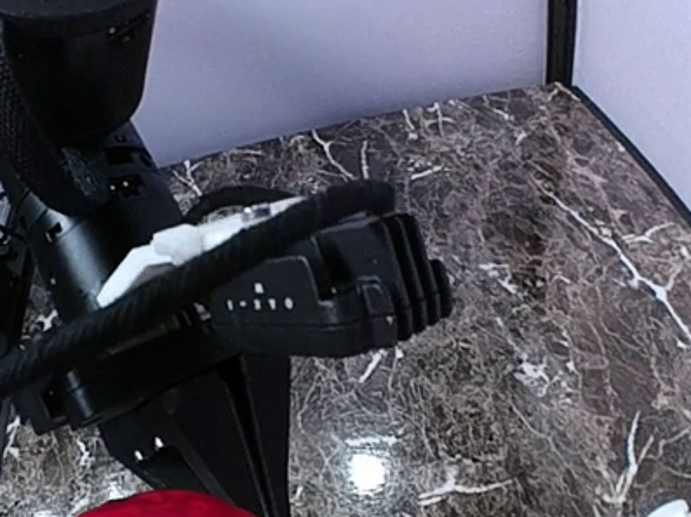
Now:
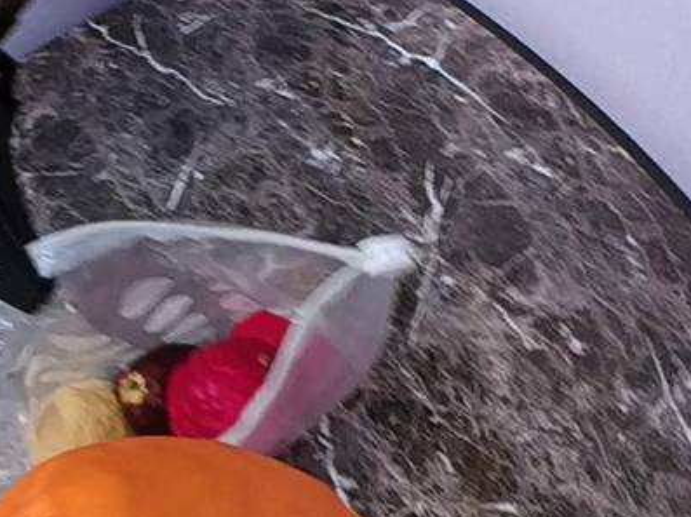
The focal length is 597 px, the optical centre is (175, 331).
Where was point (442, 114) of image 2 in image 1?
[661, 357]
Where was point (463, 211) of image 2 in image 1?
[657, 478]
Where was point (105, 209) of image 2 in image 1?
hidden
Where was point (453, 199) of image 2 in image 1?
[650, 460]
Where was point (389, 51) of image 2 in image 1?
[620, 267]
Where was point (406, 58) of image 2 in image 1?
[635, 280]
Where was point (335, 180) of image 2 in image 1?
[539, 405]
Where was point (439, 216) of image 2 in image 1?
[632, 477]
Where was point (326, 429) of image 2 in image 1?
out of view
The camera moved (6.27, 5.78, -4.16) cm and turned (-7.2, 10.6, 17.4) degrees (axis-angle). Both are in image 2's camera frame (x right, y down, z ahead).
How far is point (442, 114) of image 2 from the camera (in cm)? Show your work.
Same point in image 1: (661, 357)
Lens distortion: too large to triangulate
Estimated depth ≈ 47.2 cm
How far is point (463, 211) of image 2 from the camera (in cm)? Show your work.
Same point in image 1: (657, 478)
Lens distortion: too large to triangulate
Estimated depth ≈ 42.8 cm
